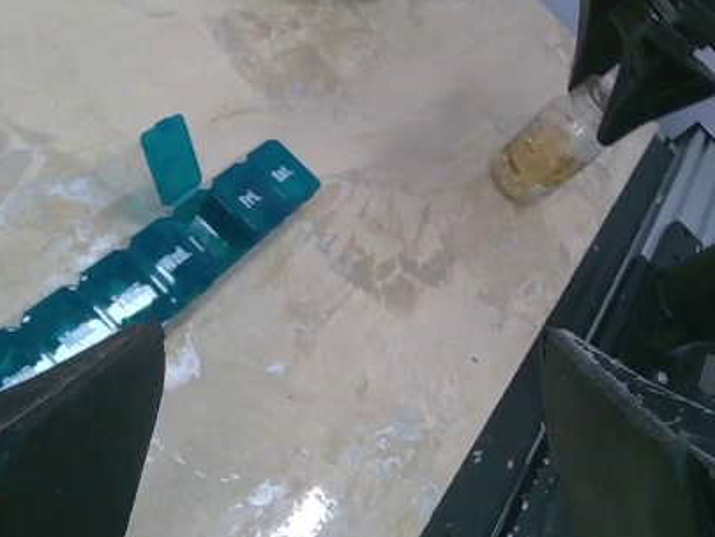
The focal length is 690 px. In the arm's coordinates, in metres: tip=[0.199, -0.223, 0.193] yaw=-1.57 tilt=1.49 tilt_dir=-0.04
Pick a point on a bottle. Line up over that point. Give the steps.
Bottle: at (551, 151)
Going straight down, the gripper lands at: (146, 528)
Error right in the picture ≈ 0.209 m
Error up in the picture ≈ 0.253 m
Picture right, in the arm's axes = (cos(yaw), sin(yaw)) = (cos(-1.57), sin(-1.57)) = (0.001, -1.000)
Picture up, in the arm's axes = (-sin(yaw), cos(yaw)) = (1.000, 0.001)
Move = error right × picture right + error up × picture up = 0.209 × (0.001, -1.000) + 0.253 × (1.000, 0.001) = (0.253, -0.209) m
Goal = tip + move = (0.199, -0.223) + (0.253, -0.209) = (0.452, -0.432) m
Distance to move = √(0.253² + (-0.209)²) = 0.328 m
Lined up before moving (within 0.02 m)? 0.328 ≥ 0.02, so no
